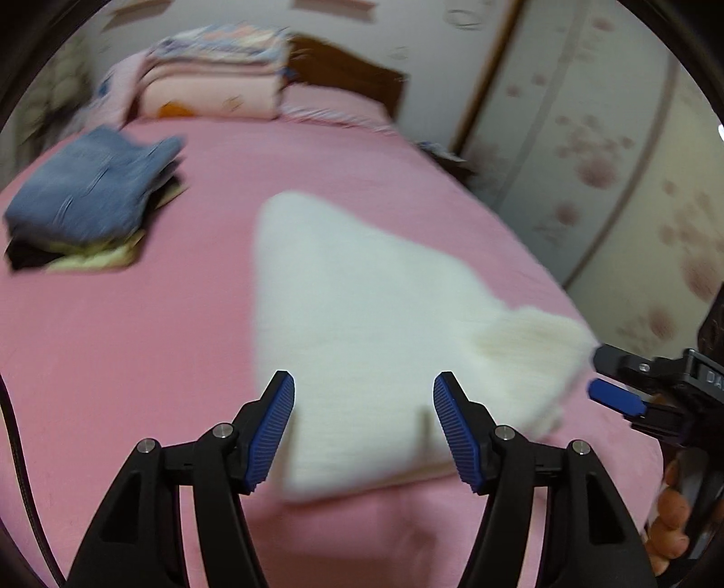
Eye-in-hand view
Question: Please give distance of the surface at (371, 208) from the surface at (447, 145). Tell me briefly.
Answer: The real-world distance between the surface at (371, 208) and the surface at (447, 145) is approximately 1767 mm.

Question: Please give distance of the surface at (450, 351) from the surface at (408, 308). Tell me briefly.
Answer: The real-world distance between the surface at (450, 351) and the surface at (408, 308) is approximately 48 mm.

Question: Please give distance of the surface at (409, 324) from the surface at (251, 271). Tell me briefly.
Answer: The real-world distance between the surface at (409, 324) and the surface at (251, 271) is approximately 184 mm.

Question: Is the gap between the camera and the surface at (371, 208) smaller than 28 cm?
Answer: no

